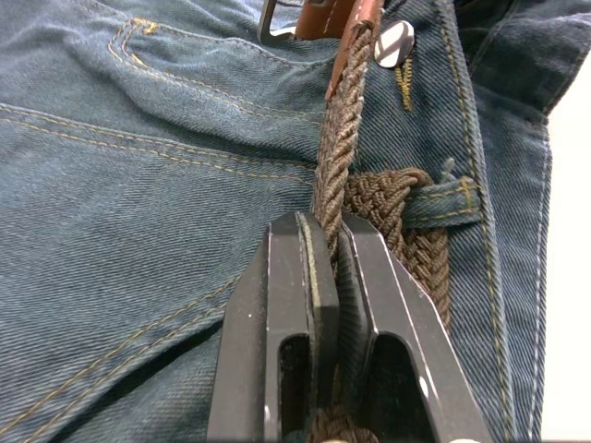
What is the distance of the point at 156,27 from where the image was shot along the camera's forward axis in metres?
0.199

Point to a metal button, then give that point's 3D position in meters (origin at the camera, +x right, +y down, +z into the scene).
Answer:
[396,41], at (0.035, -0.059, 0.120)

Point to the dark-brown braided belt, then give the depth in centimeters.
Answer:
[337,157], 8.1 centimeters

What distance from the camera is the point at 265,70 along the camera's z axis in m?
0.179

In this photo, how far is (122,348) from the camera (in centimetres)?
10.0

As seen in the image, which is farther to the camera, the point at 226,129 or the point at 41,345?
the point at 226,129

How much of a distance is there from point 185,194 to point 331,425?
0.097m

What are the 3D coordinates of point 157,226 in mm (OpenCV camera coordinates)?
(-49, 3, 131)

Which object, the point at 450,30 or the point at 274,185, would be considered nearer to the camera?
the point at 450,30

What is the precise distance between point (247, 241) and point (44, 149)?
0.106 m

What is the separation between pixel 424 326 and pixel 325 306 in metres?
0.017

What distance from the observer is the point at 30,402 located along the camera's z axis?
9.5 cm

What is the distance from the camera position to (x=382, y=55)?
122 mm

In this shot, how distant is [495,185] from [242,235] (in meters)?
0.096

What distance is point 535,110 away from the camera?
0.158m

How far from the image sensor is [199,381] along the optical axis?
0.091m

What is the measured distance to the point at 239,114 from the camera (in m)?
0.159

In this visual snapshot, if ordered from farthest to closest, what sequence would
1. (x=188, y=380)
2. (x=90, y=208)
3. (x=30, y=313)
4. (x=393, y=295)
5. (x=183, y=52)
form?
1. (x=183, y=52)
2. (x=90, y=208)
3. (x=30, y=313)
4. (x=188, y=380)
5. (x=393, y=295)

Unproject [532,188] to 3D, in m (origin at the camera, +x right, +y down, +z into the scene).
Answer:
(0.094, -0.012, 0.138)
